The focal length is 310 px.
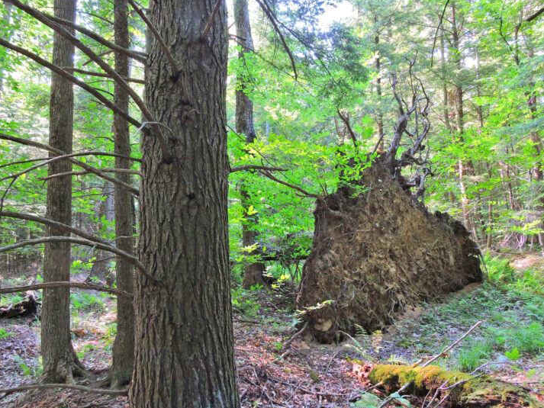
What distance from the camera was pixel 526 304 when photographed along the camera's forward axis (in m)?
7.39

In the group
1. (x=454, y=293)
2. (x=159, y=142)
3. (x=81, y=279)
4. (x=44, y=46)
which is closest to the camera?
(x=159, y=142)

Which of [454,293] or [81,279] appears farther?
[81,279]

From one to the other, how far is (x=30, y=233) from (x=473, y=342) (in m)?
19.3

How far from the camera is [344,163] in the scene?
6051 mm

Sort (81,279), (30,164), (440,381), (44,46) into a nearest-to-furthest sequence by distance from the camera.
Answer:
(440,381), (30,164), (44,46), (81,279)

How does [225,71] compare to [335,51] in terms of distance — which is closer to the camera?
[225,71]

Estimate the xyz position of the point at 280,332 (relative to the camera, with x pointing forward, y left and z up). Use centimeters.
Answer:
(586, -16, -242)

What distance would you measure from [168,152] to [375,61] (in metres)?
16.6

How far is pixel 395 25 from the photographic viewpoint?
602 inches

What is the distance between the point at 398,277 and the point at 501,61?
36.7 feet

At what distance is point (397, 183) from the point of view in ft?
27.1

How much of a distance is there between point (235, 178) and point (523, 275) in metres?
10.2

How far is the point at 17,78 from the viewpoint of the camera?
42.9 feet

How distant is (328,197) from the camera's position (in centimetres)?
685

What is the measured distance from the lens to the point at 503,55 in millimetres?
12213

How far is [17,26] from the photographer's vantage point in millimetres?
4705

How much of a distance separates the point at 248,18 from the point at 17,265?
53.3ft

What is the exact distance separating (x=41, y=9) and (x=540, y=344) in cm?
1121

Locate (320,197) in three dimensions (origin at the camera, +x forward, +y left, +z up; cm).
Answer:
(433, -67, 8)

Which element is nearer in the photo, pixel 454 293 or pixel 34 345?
pixel 34 345

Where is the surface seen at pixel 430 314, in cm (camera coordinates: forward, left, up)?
(700, -363, -253)

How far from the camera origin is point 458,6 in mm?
12384
